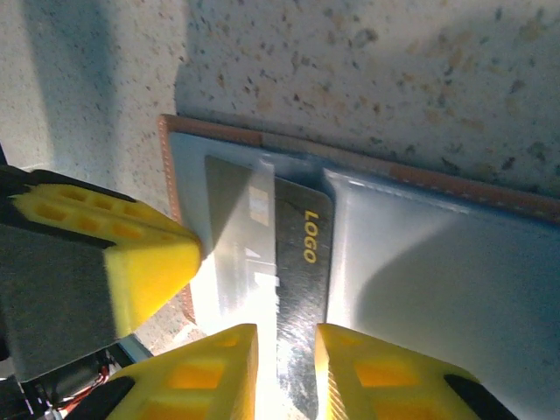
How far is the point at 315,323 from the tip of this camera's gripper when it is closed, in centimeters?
1.6

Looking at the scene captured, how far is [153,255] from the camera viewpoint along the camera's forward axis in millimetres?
116

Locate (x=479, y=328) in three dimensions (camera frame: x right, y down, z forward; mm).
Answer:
(41, 24, 71)

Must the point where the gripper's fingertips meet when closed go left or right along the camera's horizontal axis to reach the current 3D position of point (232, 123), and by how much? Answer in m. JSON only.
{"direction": "left", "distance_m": 0.018}

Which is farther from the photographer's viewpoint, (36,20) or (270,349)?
(36,20)

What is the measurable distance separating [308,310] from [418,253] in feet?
0.143

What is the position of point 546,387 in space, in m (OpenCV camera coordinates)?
(0.051, 0.034, 0.066)

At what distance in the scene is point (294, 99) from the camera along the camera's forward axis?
9.5 cm

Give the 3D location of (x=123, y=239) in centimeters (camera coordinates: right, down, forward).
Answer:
(-5.3, 0.9, 11.4)

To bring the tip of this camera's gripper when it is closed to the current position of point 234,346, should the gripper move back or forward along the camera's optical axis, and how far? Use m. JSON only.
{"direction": "back", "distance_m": 0.017}

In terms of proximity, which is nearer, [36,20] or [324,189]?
[324,189]

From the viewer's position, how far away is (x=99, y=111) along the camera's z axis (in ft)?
0.628

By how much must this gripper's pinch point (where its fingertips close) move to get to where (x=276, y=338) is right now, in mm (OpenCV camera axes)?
(-3, 10, 29)

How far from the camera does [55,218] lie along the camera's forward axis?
11.4cm

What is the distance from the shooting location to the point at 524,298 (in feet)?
0.208

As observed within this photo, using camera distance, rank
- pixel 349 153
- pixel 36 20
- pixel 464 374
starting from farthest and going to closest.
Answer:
pixel 36 20 > pixel 349 153 > pixel 464 374

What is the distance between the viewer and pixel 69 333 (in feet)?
0.361

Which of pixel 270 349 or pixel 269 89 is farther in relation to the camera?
pixel 270 349

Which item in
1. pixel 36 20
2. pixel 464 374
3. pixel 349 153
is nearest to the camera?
pixel 464 374

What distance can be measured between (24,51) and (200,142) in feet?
0.764

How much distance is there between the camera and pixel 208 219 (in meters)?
0.130

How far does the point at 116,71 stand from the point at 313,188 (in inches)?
5.05

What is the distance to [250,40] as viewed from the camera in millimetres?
99

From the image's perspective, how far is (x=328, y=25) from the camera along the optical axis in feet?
0.264

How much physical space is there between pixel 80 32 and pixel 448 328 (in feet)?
0.689

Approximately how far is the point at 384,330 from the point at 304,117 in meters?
0.060
